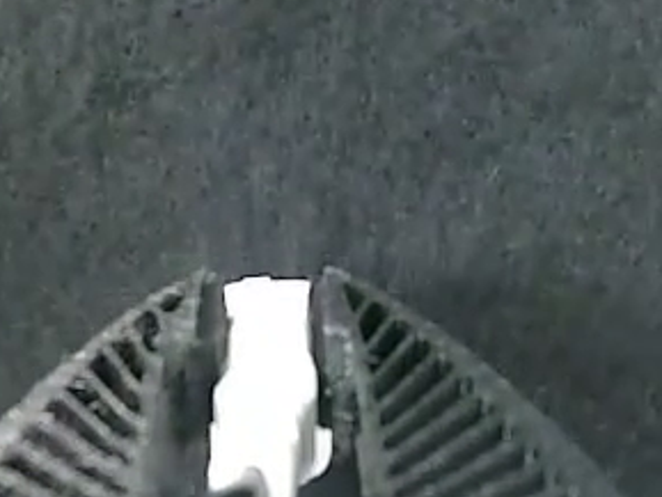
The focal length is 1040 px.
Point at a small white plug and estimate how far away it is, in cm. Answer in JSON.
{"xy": [266, 390], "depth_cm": 11.5}
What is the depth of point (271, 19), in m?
0.15
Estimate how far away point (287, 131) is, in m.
0.14
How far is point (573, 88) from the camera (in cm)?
14.3
